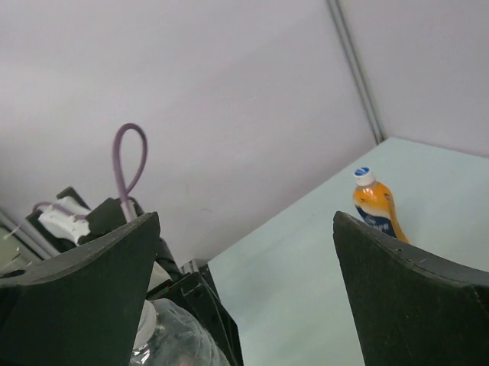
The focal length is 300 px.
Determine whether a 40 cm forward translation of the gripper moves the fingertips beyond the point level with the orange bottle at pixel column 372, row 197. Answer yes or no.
Yes
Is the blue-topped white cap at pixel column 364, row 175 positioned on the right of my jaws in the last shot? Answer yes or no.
Yes
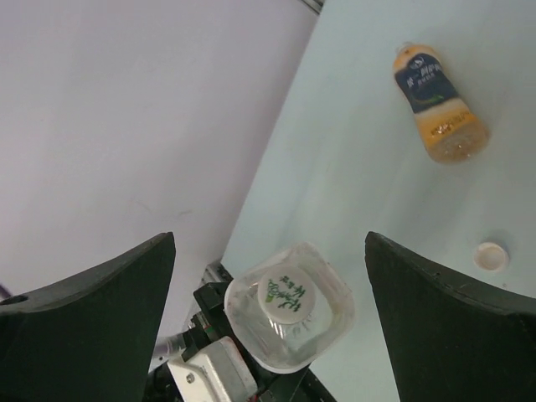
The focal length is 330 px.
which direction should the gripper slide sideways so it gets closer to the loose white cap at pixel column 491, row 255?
Right
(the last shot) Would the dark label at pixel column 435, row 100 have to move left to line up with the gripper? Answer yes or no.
Yes
